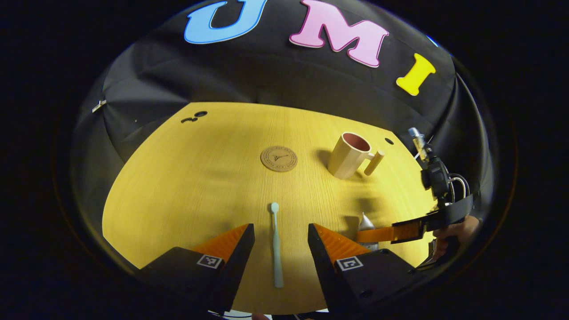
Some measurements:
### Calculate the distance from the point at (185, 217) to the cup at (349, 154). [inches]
13.7

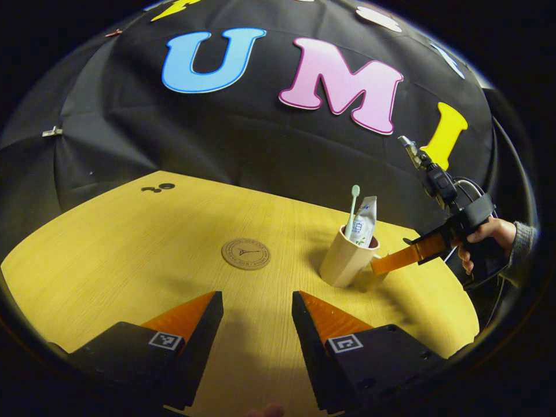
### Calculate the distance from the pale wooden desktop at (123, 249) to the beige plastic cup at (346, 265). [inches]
14.5

